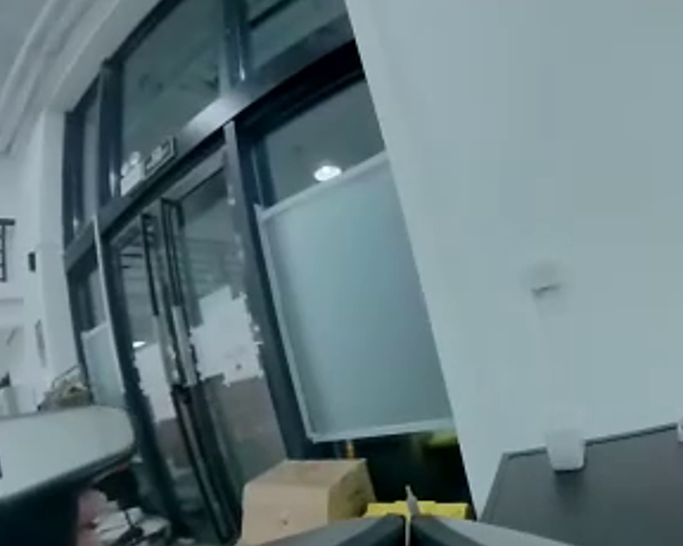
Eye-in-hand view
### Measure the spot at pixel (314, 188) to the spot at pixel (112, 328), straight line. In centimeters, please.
It's about 190.7 cm.

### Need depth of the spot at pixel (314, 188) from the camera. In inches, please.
Its depth is about 68.1 in.

